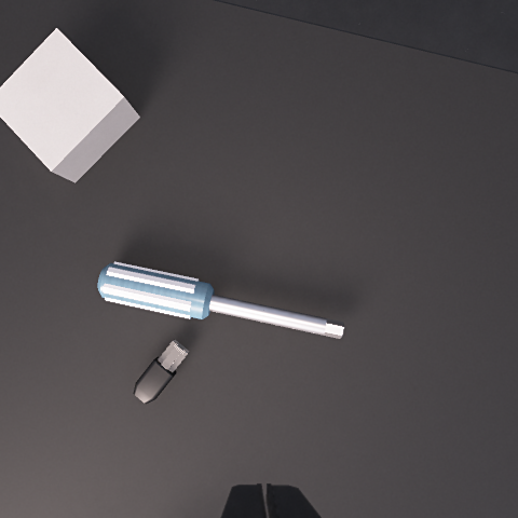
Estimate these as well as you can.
Q: Move the end effector until it points at the screwdriver — how far in each direction, sideways and vertical (mm)?
A: Left: 20 millimeters / up: 6 millimeters
Q: I'm trying to aim at the block — tell me the sideways and up/down shift.
[A] right: 95 millimeters / down: 112 millimeters [B] left: 95 millimeters / up: 112 millimeters [C] left: 95 millimeters / down: 112 millimeters [D] right: 95 millimeters / up: 112 millimeters
A: [B] left: 95 millimeters / up: 112 millimeters
Q: So how far away from us is the block in this picture?
[A] 258 millimeters [B] 844 millimeters [C] 466 millimeters [D] 143 millimeters
A: [A] 258 millimeters
Q: How far forward, along the gripper's axis, is the plug from the tips of the jaws?
[A] 169 millimeters [B] 93 millimeters [C] 52 millimeters [D] 29 millimeters
A: [A] 169 millimeters
Q: What depth does the camera see the screwdriver at?
[A] 165 millimeters [B] 257 millimeters [C] 106 millimeters [D] 68 millimeters
A: [B] 257 millimeters
